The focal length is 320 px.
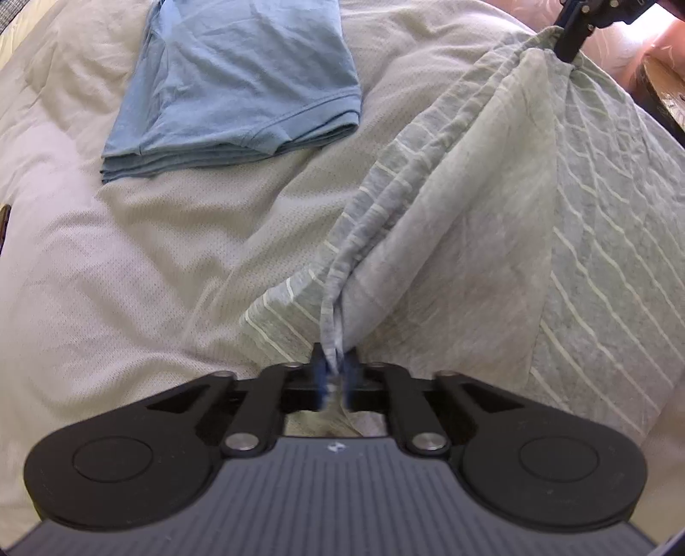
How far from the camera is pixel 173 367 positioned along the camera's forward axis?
0.191 metres

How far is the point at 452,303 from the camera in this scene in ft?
0.515

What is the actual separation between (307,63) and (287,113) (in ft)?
0.149

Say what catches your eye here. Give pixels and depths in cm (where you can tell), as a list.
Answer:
- folded blue T-shirt (231, 86): 21.4 cm
- grey striped garment (534, 213)
- pale bedspread (128, 278): 20.0 cm

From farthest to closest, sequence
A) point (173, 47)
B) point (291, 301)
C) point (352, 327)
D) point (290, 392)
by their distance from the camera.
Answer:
point (173, 47) → point (291, 301) → point (352, 327) → point (290, 392)

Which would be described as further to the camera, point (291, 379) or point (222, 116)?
point (222, 116)

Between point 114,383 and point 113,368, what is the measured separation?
0.011 m

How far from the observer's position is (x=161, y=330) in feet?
0.643

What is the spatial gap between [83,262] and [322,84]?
0.228 meters

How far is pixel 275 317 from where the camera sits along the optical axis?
179mm

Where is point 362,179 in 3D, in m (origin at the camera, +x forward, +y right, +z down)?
(0.190, 0.013, -0.058)

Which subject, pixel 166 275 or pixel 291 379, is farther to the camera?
pixel 166 275

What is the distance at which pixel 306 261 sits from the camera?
0.601ft

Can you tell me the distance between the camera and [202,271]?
0.200 meters

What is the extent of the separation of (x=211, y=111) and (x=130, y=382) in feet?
0.704

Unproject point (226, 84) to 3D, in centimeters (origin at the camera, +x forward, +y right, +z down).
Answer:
(21.5, -9.4, -15.6)

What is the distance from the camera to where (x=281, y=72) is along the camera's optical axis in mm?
207

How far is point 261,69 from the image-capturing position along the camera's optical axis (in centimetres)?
21.0
